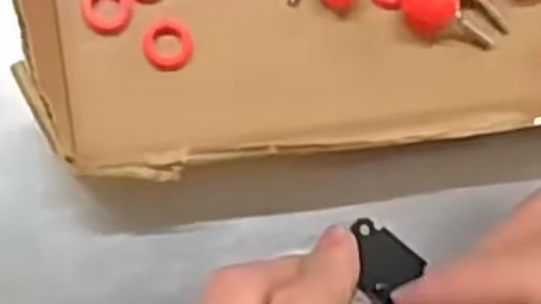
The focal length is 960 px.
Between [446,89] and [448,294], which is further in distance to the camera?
[446,89]

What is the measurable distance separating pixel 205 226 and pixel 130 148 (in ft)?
0.122

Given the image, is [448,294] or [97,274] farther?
[97,274]

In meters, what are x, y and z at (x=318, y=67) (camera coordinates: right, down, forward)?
(0.016, -0.028, 0.322)

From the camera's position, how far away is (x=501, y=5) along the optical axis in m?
0.328

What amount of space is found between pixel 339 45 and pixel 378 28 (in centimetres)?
1.5

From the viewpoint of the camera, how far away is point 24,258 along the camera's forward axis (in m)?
0.313

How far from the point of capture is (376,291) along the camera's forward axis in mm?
299

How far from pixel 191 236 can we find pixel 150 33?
0.224ft

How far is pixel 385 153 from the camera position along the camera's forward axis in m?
0.339

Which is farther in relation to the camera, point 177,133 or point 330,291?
point 177,133

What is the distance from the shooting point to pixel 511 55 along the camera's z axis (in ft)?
1.079

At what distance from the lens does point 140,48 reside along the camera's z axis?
0.316 meters

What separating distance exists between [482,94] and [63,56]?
0.140 m

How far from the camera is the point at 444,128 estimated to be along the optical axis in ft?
0.976

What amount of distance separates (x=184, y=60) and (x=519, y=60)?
0.114 meters

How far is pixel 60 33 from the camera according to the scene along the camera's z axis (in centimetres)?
31.4

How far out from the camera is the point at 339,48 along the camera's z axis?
1.061 ft

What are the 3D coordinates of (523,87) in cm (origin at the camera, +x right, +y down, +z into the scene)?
(8.6, -2.2, 32.9)

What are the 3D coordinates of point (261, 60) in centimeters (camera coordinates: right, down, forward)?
(-0.3, -3.0, 32.0)

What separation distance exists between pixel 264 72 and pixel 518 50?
3.44 inches
